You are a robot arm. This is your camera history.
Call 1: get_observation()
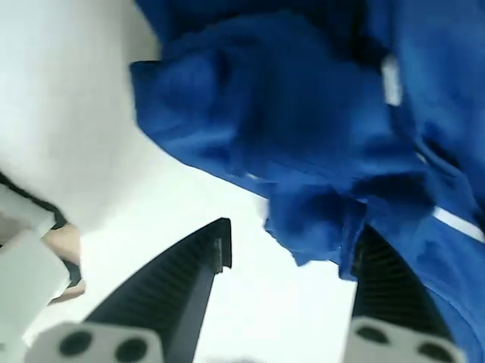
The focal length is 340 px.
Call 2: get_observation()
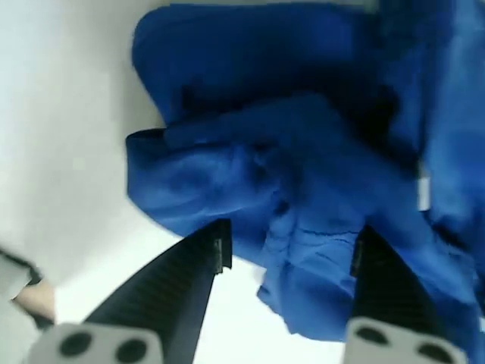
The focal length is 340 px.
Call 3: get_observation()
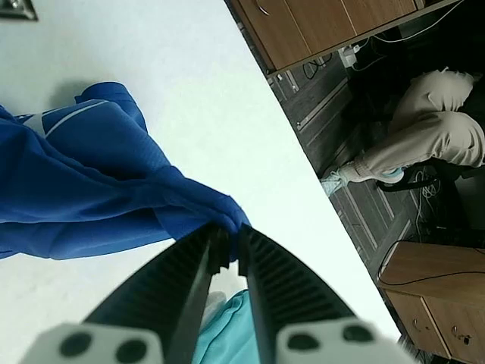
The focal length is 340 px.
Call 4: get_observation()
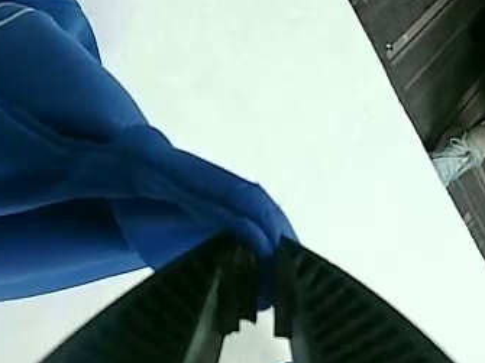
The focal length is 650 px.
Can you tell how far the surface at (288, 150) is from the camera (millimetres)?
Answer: 400 mm
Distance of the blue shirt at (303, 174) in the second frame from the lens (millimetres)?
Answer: 124 mm
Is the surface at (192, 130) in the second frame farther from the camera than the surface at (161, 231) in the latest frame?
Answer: nope
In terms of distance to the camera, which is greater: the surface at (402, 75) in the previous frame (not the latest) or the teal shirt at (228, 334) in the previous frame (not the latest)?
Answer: the surface at (402, 75) in the previous frame (not the latest)
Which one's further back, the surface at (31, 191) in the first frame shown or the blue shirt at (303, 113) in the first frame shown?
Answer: the surface at (31, 191) in the first frame shown
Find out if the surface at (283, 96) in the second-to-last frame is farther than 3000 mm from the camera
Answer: nope
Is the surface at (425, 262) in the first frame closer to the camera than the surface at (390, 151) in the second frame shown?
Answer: nope
